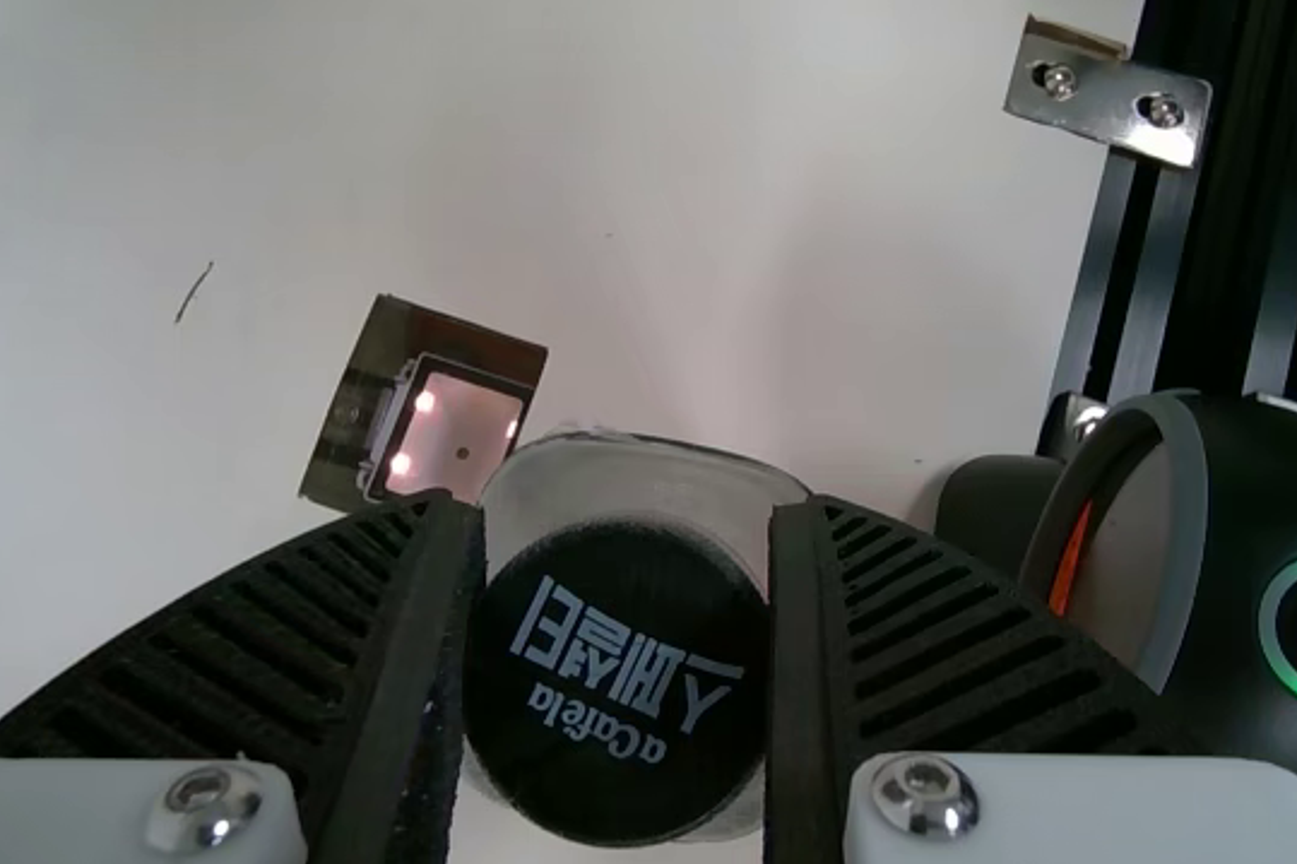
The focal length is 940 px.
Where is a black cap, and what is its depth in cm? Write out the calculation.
Location: (614, 663)
Opposite edges: (617, 521), (617, 843)
Size in the image = 843 − 521 = 322 px
Actual size ≈ 3.8 cm
Distance = focal length × actual size ÷ size in the image = 940 × 3.8 ÷ 322 = 11.1 cm
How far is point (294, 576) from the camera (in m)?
0.104
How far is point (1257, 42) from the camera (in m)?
0.346
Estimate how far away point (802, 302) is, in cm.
31.3
